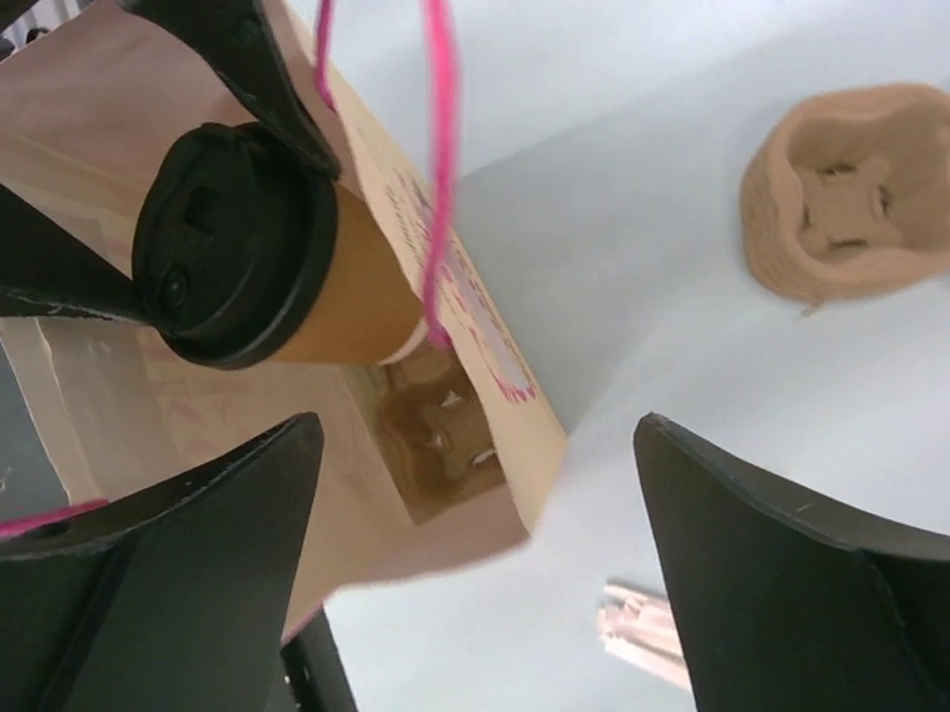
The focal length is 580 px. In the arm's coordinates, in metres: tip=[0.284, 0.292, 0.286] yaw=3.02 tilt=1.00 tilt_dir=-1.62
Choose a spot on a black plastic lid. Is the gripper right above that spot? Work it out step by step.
Black plastic lid: pixel (235, 233)
Where the gripper would land: (524, 424)
Error right in the picture ≈ -0.080 m
Error up in the picture ≈ 0.062 m
Picture right, in the arm's axes = (cos(yaw), sin(yaw)) = (cos(3.02), sin(3.02)) = (-0.993, 0.121)
Picture up, in the arm's axes = (-sin(yaw), cos(yaw)) = (-0.121, -0.993)
Move = error right · picture right + error up · picture up = -0.080 · (-0.993, 0.121) + 0.062 · (-0.121, -0.993) = (0.072, -0.071) m
Goal = tip + move = (0.284, 0.292) + (0.072, -0.071) = (0.356, 0.221) m
Length of the move = √(0.072² + (-0.071)²) = 0.101 m
Lined up (within 0.02 m)? 0.101 ≥ 0.02, so no
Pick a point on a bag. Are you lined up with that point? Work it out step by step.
Bag: pixel (107, 89)
Where the gripper would land: (524, 424)
Error right in the picture ≈ -0.148 m
Error up in the picture ≈ 0.129 m
Picture right, in the arm's axes = (cos(yaw), sin(yaw)) = (cos(3.02), sin(3.02)) = (-0.993, 0.121)
Picture up, in the arm's axes = (-sin(yaw), cos(yaw)) = (-0.121, -0.993)
Move = error right · picture right + error up · picture up = -0.148 · (-0.993, 0.121) + 0.129 · (-0.121, -0.993) = (0.131, -0.146) m
Goal = tip + move = (0.284, 0.292) + (0.131, -0.146) = (0.415, 0.146) m
Length of the move = √(0.131² + (-0.146)²) = 0.196 m
Lined up (within 0.02 m)? 0.196 ≥ 0.02, so no
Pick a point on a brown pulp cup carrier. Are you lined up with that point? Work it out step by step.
Brown pulp cup carrier: pixel (846, 186)
Where the gripper would land: (524, 424)
Error right in the picture ≈ 0.198 m
Error up in the picture ≈ 0.140 m
Picture right, in the arm's axes = (cos(yaw), sin(yaw)) = (cos(3.02), sin(3.02)) = (-0.993, 0.121)
Picture up, in the arm's axes = (-sin(yaw), cos(yaw)) = (-0.121, -0.993)
Move = error right · picture right + error up · picture up = 0.198 · (-0.993, 0.121) + 0.140 · (-0.121, -0.993) = (-0.214, -0.115) m
Goal = tip + move = (0.284, 0.292) + (-0.214, -0.115) = (0.070, 0.177) m
Length of the move = √((-0.214)² + (-0.115)²) = 0.243 m
Lined up (within 0.02 m)? 0.243 ≥ 0.02, so no
